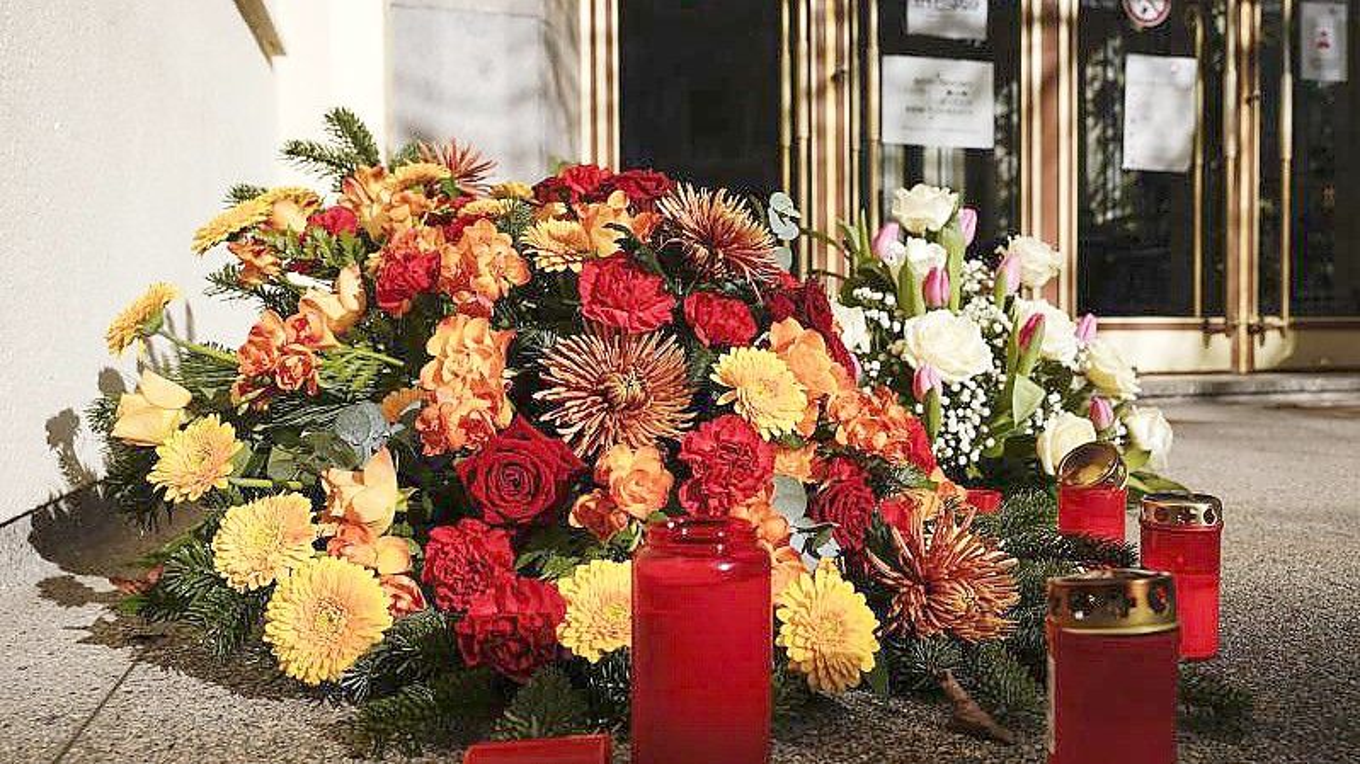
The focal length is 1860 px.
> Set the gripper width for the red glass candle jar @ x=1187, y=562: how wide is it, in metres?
0.05 m
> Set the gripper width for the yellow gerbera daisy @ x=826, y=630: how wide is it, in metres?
0.06 m
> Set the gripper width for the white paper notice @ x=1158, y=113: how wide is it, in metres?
0.19 m
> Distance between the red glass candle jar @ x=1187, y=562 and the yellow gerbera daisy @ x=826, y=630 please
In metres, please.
0.30 m
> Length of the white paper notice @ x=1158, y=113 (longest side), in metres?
0.30 m
